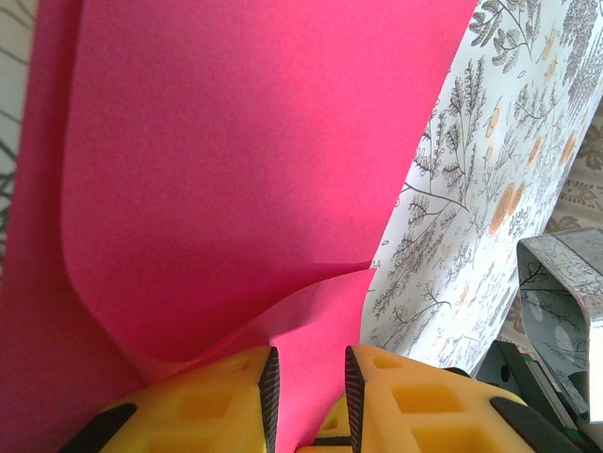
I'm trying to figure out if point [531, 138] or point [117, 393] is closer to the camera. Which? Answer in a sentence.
Point [117, 393] is nearer the lens.
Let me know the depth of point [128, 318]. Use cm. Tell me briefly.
6.2 cm, roughly.
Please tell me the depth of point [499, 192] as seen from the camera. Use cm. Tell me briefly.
Maybe 23.3 cm.
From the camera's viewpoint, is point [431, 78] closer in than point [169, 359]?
No
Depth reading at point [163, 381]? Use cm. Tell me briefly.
Depth: 7.1 cm.
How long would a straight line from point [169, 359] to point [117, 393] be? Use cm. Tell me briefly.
Around 1.0 cm, point to point.
